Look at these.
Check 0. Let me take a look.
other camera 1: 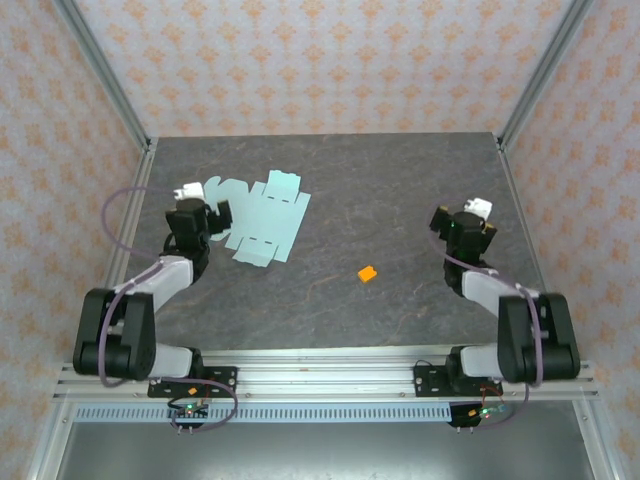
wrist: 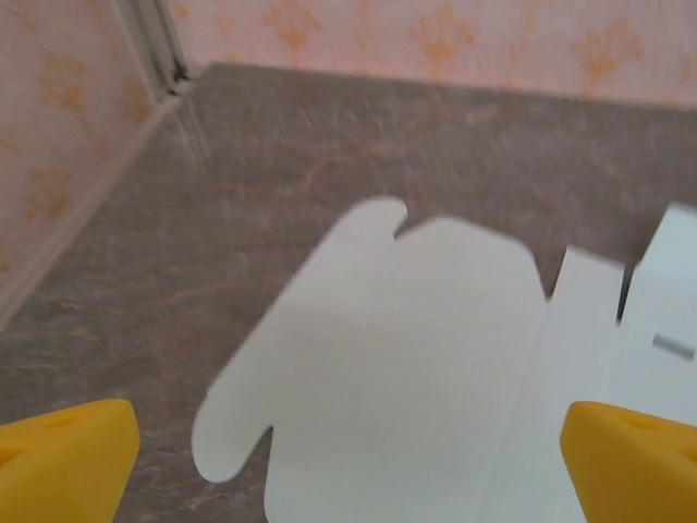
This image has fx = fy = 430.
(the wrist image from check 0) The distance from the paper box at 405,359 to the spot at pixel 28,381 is 8 inches.
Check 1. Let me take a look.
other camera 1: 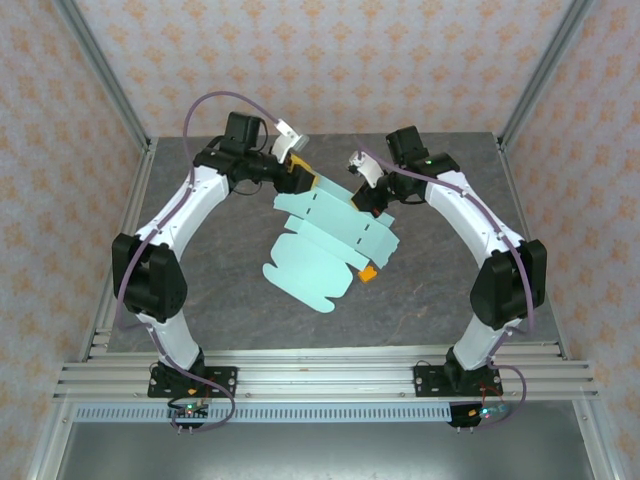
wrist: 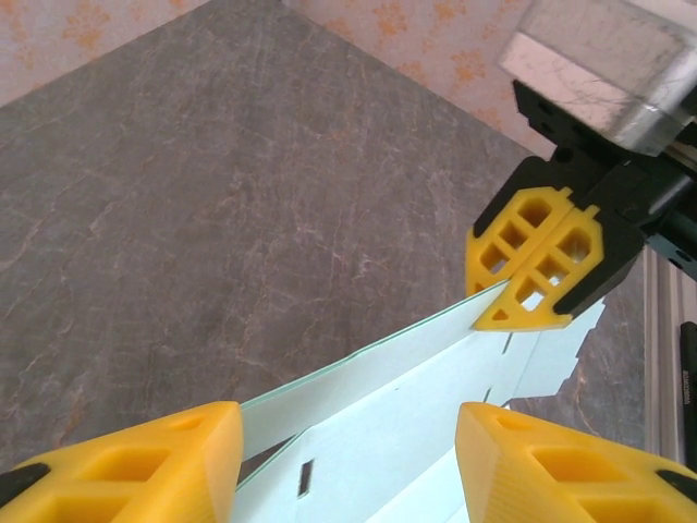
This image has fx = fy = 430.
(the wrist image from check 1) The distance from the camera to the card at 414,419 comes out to 8 inches.
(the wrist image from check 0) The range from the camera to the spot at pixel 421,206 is 12 inches.
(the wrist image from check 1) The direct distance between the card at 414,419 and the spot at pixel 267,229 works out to 11 inches.
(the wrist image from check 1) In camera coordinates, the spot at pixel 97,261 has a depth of 14 inches.
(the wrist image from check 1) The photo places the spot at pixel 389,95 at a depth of 24 inches.
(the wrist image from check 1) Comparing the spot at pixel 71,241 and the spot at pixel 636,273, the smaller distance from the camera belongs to the spot at pixel 71,241.
